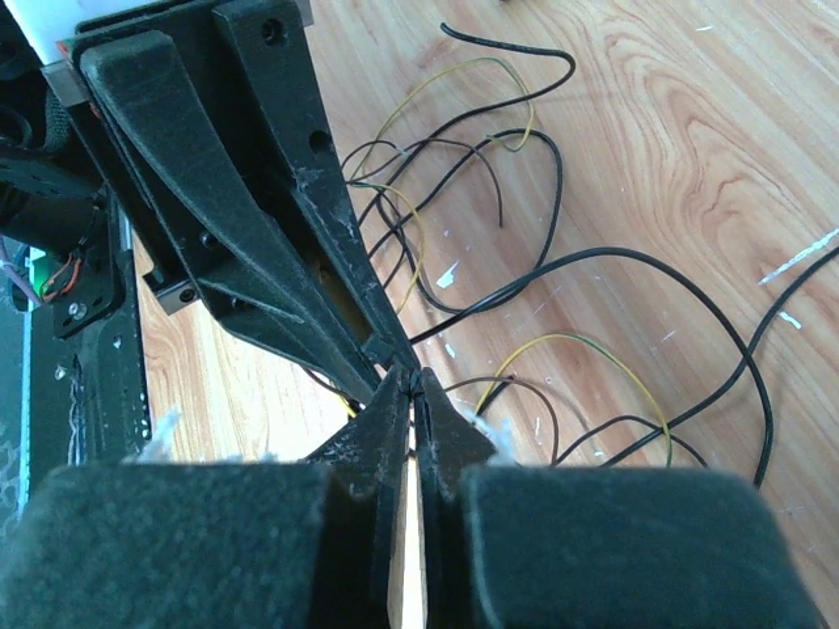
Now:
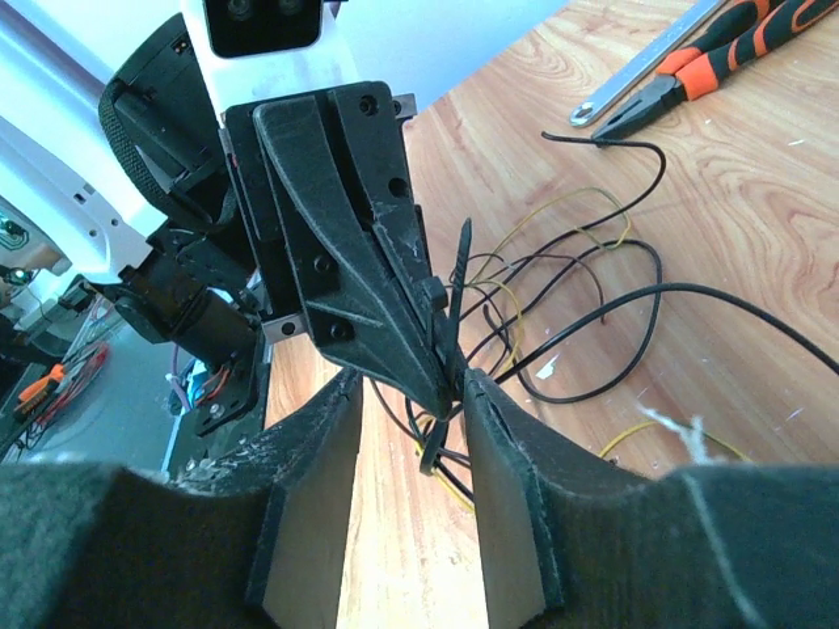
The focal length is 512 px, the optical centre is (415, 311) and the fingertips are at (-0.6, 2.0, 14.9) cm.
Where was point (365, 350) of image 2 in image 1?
[280, 327]
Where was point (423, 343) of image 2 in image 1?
[357, 348]
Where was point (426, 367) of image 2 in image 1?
[363, 373]
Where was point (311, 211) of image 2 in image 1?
[198, 202]
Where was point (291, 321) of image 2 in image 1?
[187, 289]
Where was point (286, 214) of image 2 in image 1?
[157, 192]
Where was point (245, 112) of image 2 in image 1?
[71, 59]
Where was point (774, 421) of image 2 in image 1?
[651, 341]
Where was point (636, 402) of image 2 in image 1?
[533, 318]
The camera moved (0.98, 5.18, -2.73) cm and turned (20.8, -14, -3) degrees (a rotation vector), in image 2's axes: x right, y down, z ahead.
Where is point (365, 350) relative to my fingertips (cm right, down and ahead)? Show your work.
Same point in image 1: (280, 327)
Lens distortion: small
With the camera's turn undone = (280, 327) rotated by (-20.8, 14, 3) degrees = (398, 516)
Disparity in y = 516 − 350 = 166 px
Pixels from centre = 516 − 311 = 205 px
Depth = (focal length × move down − pixels from centre × move ahead) / disparity = (512 × 5.18 − 205 × (-2.73)) / 166 = (2652.16 − (-559.65)) / 166 = 3211.81 / 166 = 19.3 cm
Right of the camera = (x − centre x) × depth / focal length = (365 − 415) × 19.3 / 512 = -1.9 cm
Down from the camera = (y − centre y) × depth / focal length = (350 − 311) × 19.3 / 512 = 1.5 cm
From the fingertips = (right, down, depth) − fingertips = (-1.9, 1.5, 19.3) − (-0.6, 2.0, 14.9) = (-1.3, -0.5, 4.4) cm
Between the fingers? no
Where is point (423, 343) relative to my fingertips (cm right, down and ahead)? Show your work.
Same point in image 1: (357, 348)
Lens distortion: small
With the camera's turn undone = (357, 348) rotated by (-20.8, 14, 3) degrees = (477, 550)
Disparity in y = 550 − 343 = 207 px
Pixels from centre = 550 − 311 = 239 px
Depth = (focal length × move down − pixels from centre × move ahead) / disparity = (512 × 5.18 − 239 × (-2.73)) / 207 = (2652.16 − (-652.47)) / 207 = 3304.63 / 207 = 16.0 cm
Right of the camera = (x − centre x) × depth / focal length = (423 − 415) × 16.0 / 512 = 0.2 cm
Down from the camera = (y − centre y) × depth / focal length = (343 − 311) × 16.0 / 512 = 1.0 cm
From the fingertips = (right, down, depth) − fingertips = (0.2, 1.0, 16.0) − (-0.6, 2.0, 14.9) = (0.8, -1.0, 1.1) cm
Between the fingers? maybe
